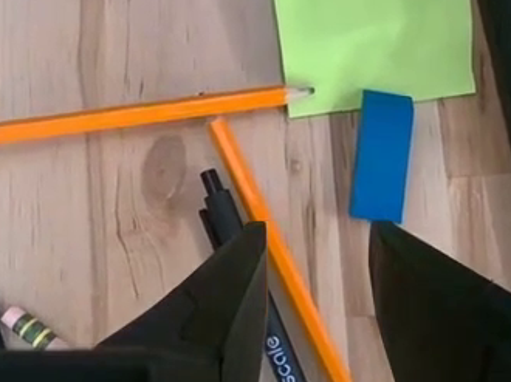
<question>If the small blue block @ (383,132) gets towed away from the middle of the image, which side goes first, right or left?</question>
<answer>Right</answer>
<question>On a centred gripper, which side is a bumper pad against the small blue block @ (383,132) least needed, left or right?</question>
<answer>Left</answer>
